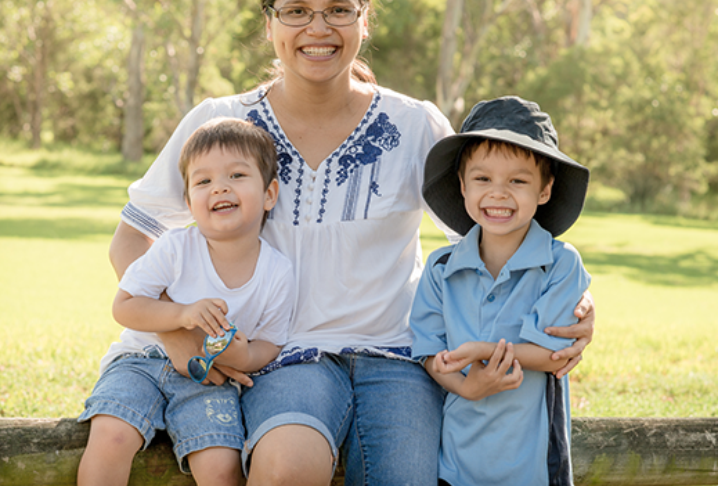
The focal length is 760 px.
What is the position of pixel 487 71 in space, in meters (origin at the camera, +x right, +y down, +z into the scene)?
(4.96, -6.61, 28.92)

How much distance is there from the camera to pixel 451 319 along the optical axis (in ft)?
7.69

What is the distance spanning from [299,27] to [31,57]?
3667 cm

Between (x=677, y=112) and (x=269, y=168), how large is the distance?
75.4 ft

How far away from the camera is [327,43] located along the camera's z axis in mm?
2595

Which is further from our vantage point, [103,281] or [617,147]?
[617,147]

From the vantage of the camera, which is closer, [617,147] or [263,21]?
[263,21]

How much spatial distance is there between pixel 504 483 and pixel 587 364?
3.56 metres

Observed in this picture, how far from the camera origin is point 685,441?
2.53 metres

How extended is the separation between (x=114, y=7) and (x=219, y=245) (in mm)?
31293

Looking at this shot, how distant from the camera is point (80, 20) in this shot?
104ft

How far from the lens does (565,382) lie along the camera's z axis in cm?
233

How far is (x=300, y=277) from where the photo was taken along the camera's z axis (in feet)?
8.51

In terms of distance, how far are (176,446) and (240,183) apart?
2.67 ft

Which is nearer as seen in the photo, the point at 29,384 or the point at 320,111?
the point at 320,111

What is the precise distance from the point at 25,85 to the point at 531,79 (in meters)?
25.7

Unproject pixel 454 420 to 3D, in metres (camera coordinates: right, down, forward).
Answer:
(0.29, 0.54, 2.32)

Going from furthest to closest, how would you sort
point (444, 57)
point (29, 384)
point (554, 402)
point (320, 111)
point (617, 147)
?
point (617, 147), point (444, 57), point (29, 384), point (320, 111), point (554, 402)

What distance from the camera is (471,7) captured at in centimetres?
2396

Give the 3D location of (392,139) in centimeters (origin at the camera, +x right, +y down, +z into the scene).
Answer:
(12, -38, 275)

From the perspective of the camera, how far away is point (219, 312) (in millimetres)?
2191

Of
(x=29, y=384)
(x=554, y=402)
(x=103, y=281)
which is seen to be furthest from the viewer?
(x=103, y=281)

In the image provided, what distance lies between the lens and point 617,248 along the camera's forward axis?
520 inches
